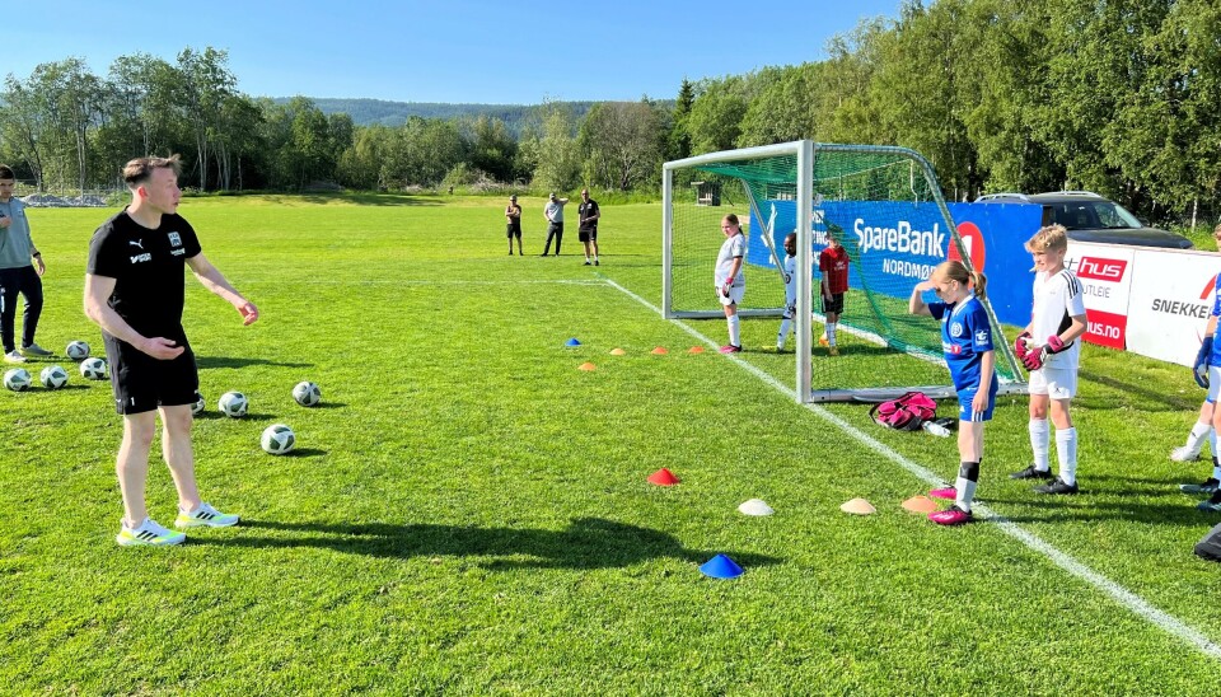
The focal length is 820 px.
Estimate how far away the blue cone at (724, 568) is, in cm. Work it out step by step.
Edges: (698, 570), (744, 570)
Actual size ≈ 23.0 cm
Size in the image = 744 - 698 = 46 px
Depth = focal length × actual size / size in the image = 820 × 23.0 / 46 = 410.0 cm
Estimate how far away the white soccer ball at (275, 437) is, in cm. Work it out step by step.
Edges: (260, 439), (296, 439)
Actual size ≈ 26.6 cm
Size in the image = 296 - 260 = 36 px
Depth = focal length × actual size / size in the image = 820 × 26.6 / 36 = 605.9 cm
